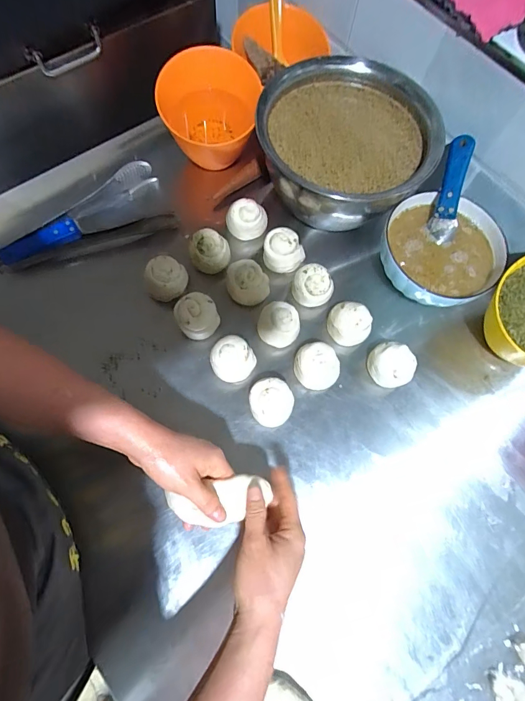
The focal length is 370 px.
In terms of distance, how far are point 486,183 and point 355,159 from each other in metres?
0.211

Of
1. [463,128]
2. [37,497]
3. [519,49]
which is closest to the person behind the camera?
[37,497]

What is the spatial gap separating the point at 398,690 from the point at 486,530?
0.717 ft

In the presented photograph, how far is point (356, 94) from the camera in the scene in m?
0.602

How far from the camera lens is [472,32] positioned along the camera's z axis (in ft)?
1.544

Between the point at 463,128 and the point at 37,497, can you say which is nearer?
the point at 37,497

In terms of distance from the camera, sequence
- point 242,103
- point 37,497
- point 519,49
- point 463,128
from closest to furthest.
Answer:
point 37,497 < point 519,49 < point 463,128 < point 242,103

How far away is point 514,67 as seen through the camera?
1.574ft

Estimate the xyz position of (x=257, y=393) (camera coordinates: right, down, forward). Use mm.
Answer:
(-6, 55, 479)

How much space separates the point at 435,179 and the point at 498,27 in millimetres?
181

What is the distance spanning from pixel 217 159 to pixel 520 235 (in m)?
0.494

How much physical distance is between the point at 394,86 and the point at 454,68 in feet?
0.297

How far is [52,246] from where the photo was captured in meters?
0.561

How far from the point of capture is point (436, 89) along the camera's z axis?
1.855ft

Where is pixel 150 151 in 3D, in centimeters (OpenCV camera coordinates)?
(-24.2, -43.0, 80.8)

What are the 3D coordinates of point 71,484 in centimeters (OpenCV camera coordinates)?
(-26.8, 18.8, 52.4)

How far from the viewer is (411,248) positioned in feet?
1.831

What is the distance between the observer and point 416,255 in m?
0.553

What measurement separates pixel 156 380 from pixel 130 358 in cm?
5.1

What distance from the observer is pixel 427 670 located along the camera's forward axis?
437 mm

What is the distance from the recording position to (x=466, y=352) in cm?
59.1

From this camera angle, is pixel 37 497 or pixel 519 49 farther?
pixel 519 49
